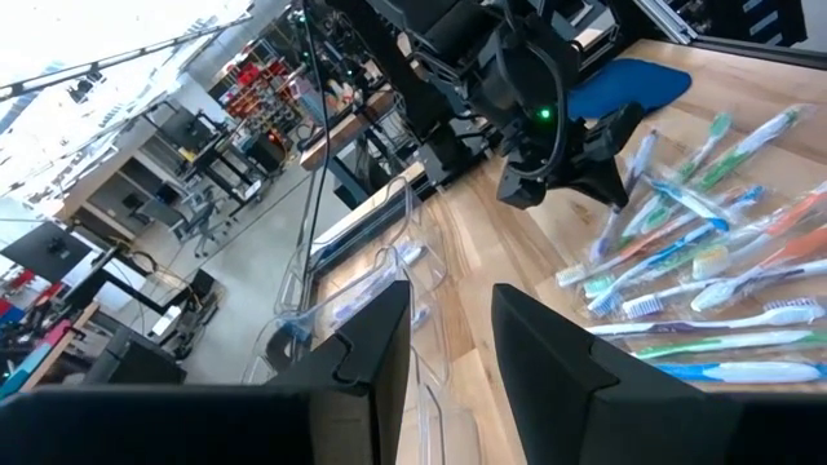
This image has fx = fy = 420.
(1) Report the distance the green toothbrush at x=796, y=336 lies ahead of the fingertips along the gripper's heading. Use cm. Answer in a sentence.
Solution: Looking down the gripper's axis, the fingertips are behind the green toothbrush at x=796, y=336 by 14 centimeters.
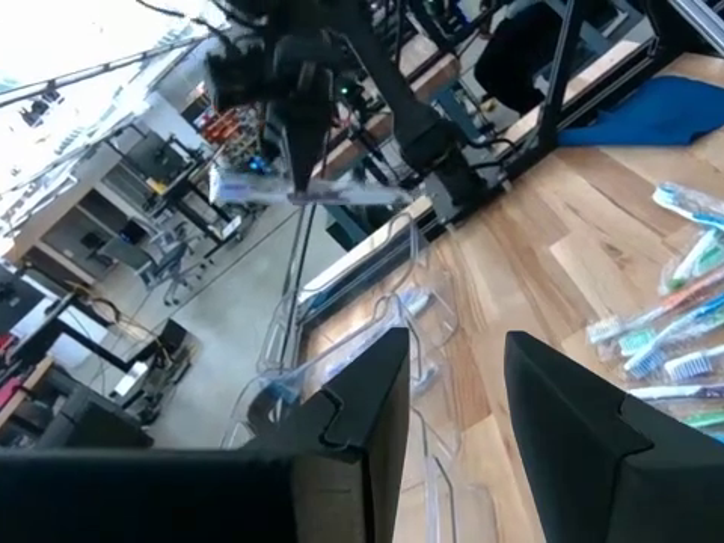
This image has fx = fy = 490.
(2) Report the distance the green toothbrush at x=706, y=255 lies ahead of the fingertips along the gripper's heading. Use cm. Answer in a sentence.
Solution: Looking down the gripper's axis, the fingertips are behind the green toothbrush at x=706, y=255 by 30 centimeters.
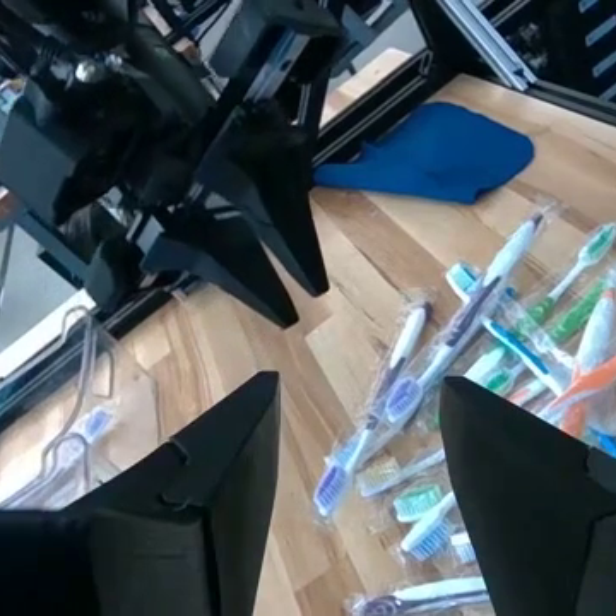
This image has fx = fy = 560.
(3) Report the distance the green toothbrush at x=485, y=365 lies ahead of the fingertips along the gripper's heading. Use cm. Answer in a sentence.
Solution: Looking down the gripper's axis, the fingertips are behind the green toothbrush at x=485, y=365 by 25 centimeters.
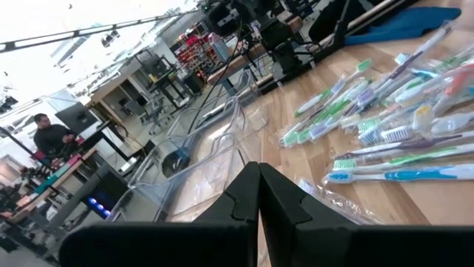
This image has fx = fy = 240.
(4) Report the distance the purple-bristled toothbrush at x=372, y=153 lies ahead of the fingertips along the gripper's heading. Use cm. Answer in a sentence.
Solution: Looking down the gripper's axis, the fingertips are behind the purple-bristled toothbrush at x=372, y=153 by 18 centimeters.
